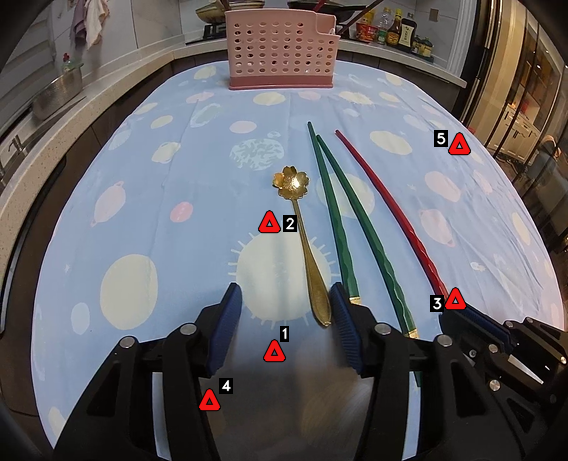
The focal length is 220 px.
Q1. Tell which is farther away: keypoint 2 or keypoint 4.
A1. keypoint 2

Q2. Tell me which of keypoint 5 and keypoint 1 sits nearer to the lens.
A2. keypoint 1

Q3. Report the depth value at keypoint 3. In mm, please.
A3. about 119 mm

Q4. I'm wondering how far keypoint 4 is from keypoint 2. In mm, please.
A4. about 121 mm

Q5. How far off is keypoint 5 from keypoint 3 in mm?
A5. about 290 mm

